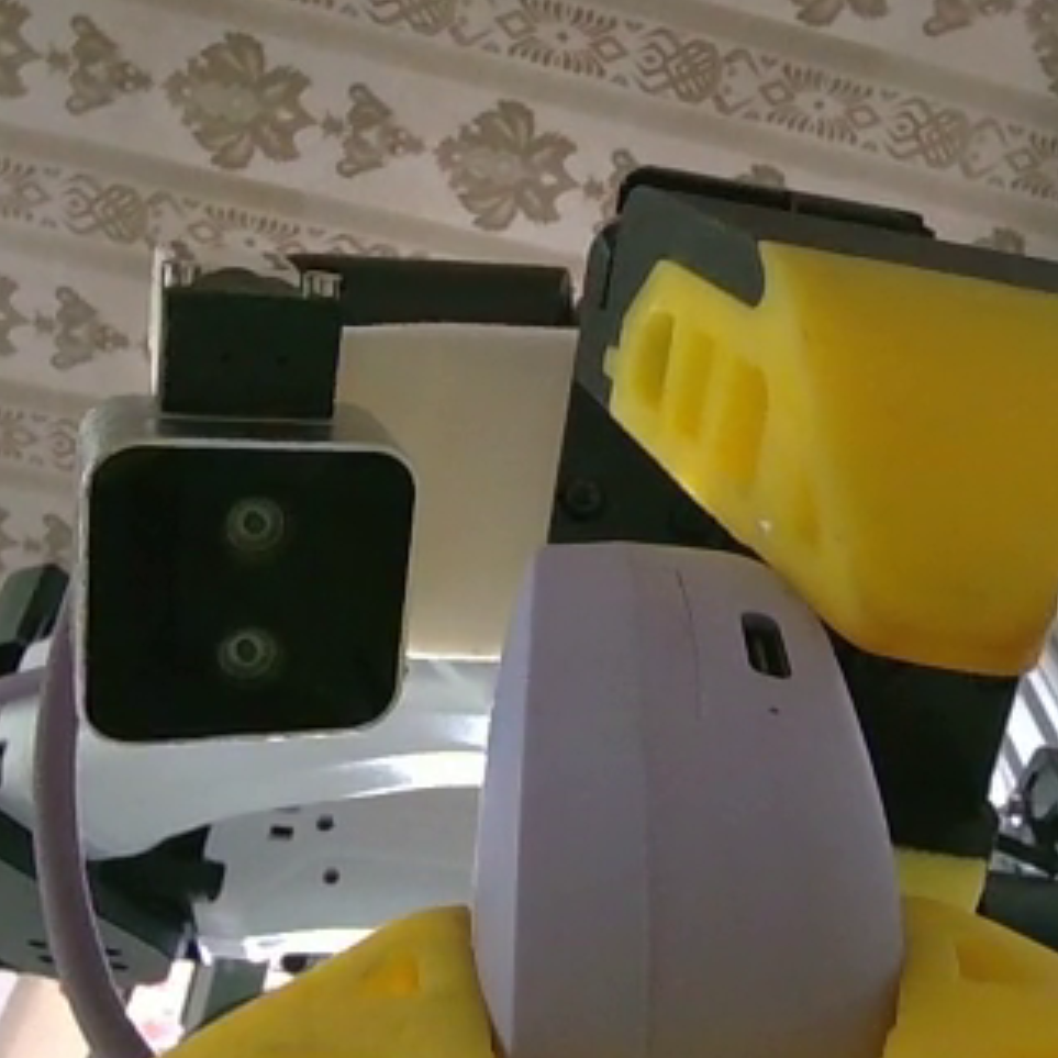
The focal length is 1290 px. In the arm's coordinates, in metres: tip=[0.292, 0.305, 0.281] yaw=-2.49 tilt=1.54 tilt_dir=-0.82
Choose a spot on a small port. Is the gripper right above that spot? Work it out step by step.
Small port: pixel (766, 650)
Going straight down, the gripper lands at: (675, 987)
Offset right in the picture ≈ 0.020 m
Offset up in the picture ≈ 0.015 m
Picture right, in the arm's axes = (cos(yaw), sin(yaw)) = (cos(-2.49), sin(-2.49)) = (-0.795, -0.606)
Picture up, in the arm's axes = (-sin(yaw), cos(yaw)) = (0.606, -0.795)
Move = offset right × picture right + offset up × picture up = 0.020 × (-0.795, -0.606) + 0.015 × (0.606, -0.795) = (-0.007, -0.024) m
Goal = tip + move = (0.292, 0.305) + (-0.007, -0.024) = (0.285, 0.281) m
Distance to move = √((-0.007)² + (-0.024)²) = 0.025 m
Lined up (within 0.02 m)? 0.025 ≥ 0.02, so no
